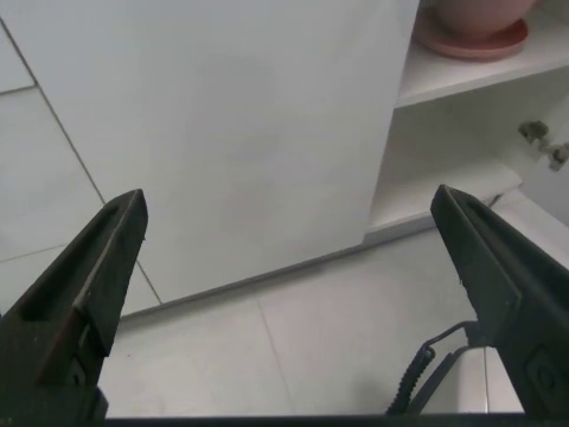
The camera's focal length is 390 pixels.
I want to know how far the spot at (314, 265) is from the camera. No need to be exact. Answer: 83 centimetres.
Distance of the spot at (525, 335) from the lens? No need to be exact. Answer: The spot at (525, 335) sits about 9 centimetres away.
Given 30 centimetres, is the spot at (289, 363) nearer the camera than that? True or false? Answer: false
